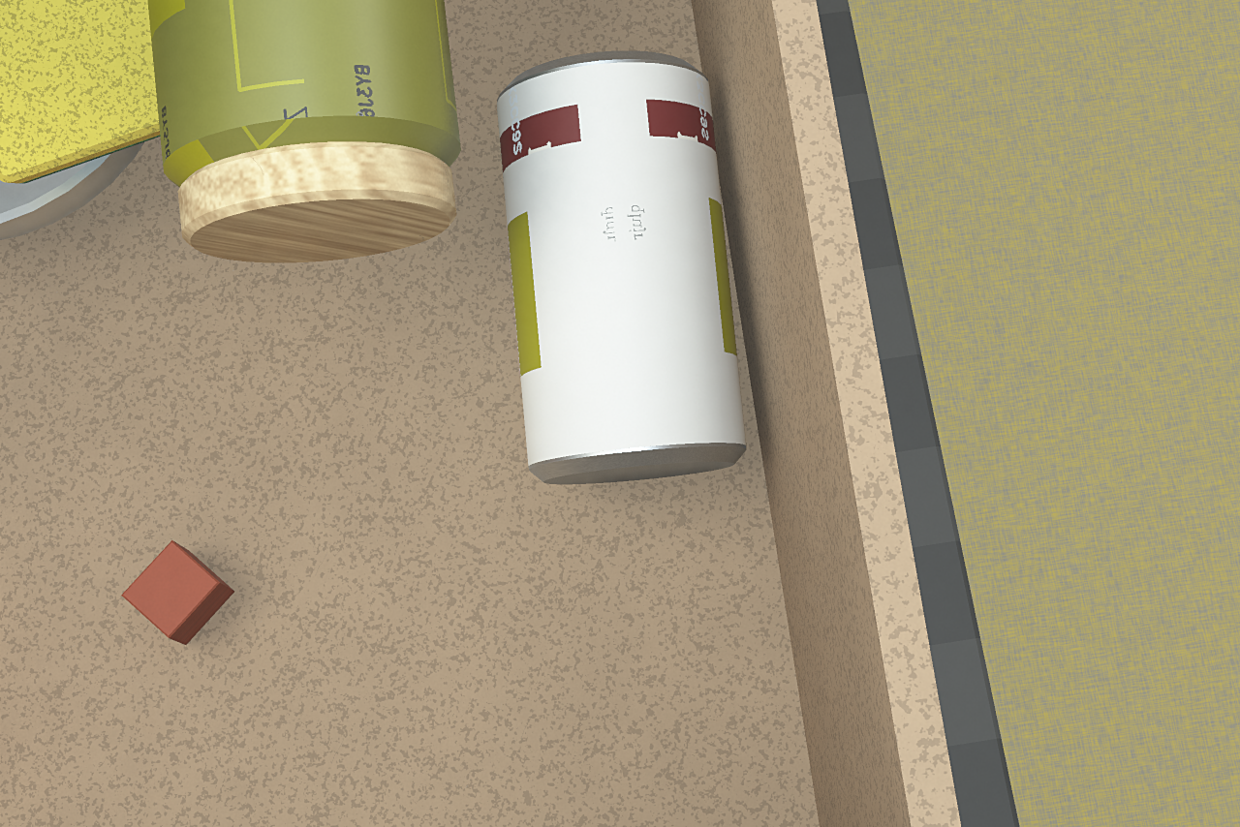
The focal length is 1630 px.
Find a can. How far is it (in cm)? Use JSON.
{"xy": [619, 269], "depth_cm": 46.6}
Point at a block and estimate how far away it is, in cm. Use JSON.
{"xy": [177, 593], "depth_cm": 49.6}
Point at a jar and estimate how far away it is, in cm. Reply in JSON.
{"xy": [306, 125], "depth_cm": 40.6}
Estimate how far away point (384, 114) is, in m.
0.412
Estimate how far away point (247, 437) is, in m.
0.529
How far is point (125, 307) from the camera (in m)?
0.540
